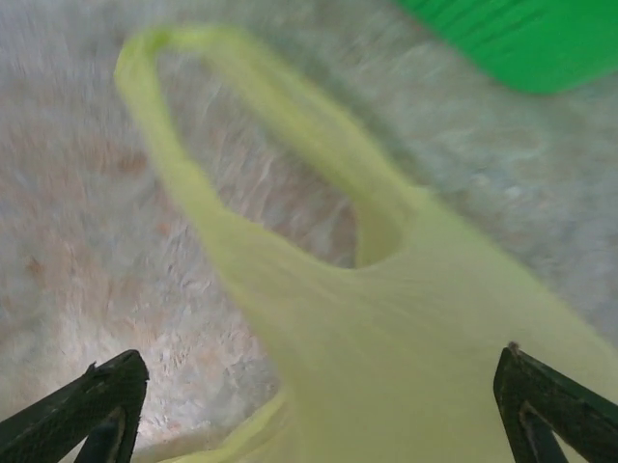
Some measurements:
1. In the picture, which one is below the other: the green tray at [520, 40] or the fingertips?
the fingertips
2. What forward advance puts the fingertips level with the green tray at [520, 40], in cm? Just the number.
9.4
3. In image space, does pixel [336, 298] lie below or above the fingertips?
above
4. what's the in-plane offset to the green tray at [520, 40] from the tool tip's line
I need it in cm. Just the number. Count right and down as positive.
[7.8, -7.6]
